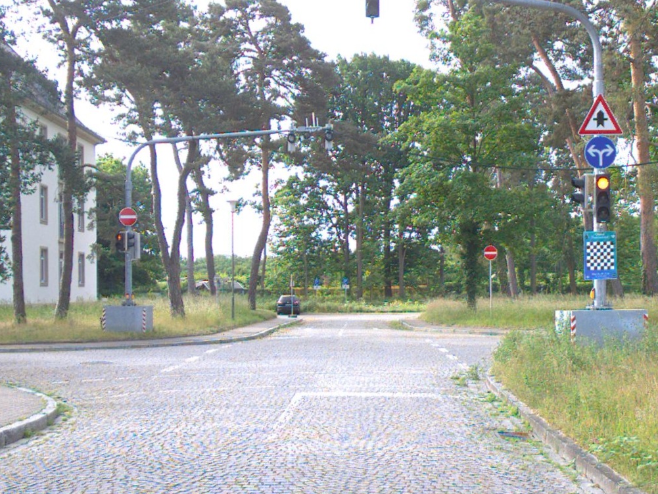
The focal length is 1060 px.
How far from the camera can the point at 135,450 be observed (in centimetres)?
1048

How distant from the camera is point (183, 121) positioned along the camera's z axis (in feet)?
129

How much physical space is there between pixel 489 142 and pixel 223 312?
1465 centimetres

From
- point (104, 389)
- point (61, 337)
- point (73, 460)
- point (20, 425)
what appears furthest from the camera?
point (61, 337)

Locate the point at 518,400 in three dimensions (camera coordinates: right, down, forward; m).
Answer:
(2.65, 2.03, 14.58)

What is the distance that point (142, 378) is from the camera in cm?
2042

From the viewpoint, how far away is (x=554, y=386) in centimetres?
1439

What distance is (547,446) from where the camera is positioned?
11.2 metres

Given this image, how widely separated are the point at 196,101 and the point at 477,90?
51.3 ft

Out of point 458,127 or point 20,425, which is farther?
point 458,127

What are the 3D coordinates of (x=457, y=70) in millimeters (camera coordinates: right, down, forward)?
(6153, -8064, 50813)

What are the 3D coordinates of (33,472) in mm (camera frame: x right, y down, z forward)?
(-2673, 1952, 9764)

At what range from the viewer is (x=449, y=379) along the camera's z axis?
18.9 metres

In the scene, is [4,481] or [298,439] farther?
[298,439]

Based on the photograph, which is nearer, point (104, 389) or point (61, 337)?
point (104, 389)

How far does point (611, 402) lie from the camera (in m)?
11.4

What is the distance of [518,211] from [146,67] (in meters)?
16.9

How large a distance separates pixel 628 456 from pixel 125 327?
94.3ft

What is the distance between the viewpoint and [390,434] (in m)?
11.4

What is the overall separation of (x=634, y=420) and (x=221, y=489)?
14.2 ft

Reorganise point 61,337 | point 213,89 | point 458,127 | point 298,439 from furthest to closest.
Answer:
point 458,127
point 213,89
point 61,337
point 298,439

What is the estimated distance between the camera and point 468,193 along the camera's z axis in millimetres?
46933

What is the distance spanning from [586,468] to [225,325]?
1399 inches
